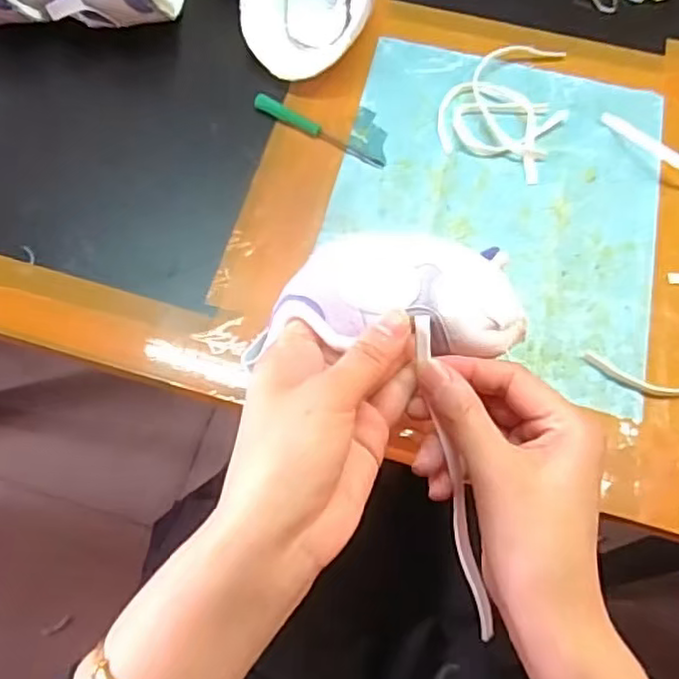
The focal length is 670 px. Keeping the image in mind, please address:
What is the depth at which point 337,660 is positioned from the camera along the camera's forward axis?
0.491 meters

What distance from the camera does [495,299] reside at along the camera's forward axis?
307 millimetres

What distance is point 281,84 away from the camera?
459 mm

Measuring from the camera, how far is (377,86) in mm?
463

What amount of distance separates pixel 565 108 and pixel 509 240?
4.80 inches

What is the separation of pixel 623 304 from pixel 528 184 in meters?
0.098

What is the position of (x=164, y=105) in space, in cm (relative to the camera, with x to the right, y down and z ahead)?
(-12.6, -16.9, 47.1)

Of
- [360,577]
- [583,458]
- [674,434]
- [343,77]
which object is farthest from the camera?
[360,577]

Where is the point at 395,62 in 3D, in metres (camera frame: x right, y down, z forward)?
(0.041, -0.201, 0.476)

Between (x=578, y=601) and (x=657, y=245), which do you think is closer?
(x=578, y=601)

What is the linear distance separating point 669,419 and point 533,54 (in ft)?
0.923

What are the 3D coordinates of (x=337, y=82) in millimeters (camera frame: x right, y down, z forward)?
(-1, -181, 462)

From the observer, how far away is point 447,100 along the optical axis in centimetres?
45.9

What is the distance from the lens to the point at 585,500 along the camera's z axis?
0.928ft

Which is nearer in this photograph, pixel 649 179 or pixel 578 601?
pixel 578 601

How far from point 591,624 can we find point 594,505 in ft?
0.152

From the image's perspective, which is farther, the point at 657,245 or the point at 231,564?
the point at 657,245

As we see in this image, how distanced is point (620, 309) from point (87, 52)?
420 millimetres

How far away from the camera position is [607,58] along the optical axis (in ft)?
1.621

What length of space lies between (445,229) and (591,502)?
0.193 m

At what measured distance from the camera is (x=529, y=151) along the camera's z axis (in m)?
0.443

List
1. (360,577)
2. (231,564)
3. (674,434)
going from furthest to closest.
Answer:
1. (360,577)
2. (674,434)
3. (231,564)

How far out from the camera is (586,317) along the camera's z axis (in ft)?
1.295
